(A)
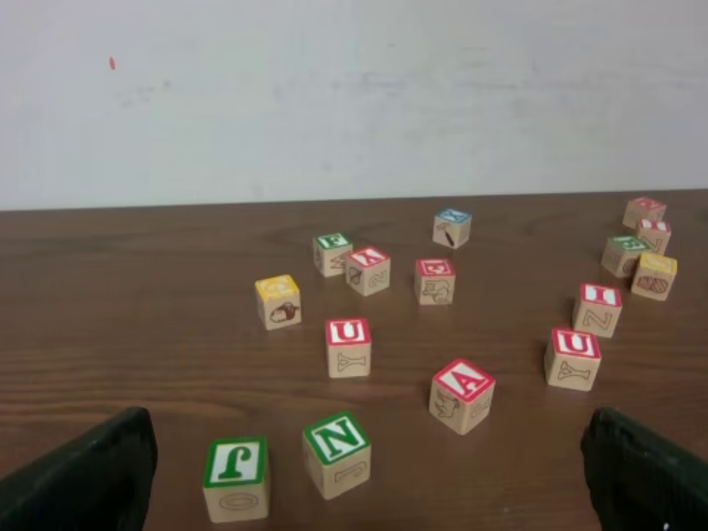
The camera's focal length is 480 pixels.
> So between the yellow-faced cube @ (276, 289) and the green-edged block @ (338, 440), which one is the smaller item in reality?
the green-edged block
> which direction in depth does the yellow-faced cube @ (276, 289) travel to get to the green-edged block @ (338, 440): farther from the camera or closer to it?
closer
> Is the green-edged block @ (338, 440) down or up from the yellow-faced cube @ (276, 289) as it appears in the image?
down
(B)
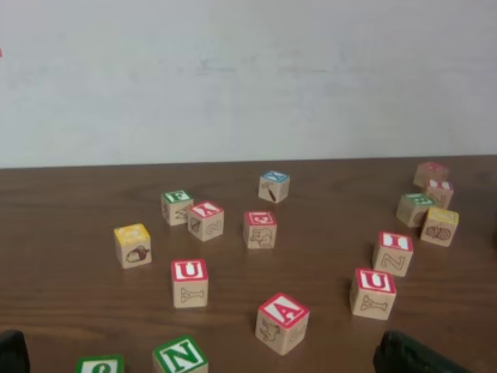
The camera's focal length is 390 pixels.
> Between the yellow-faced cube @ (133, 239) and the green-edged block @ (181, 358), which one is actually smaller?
the green-edged block
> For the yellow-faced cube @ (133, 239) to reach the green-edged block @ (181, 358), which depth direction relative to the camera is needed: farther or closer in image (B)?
closer
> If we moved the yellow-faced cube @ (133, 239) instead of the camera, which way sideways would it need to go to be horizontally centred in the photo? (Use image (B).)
right
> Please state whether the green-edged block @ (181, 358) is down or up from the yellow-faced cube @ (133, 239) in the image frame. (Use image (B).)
down
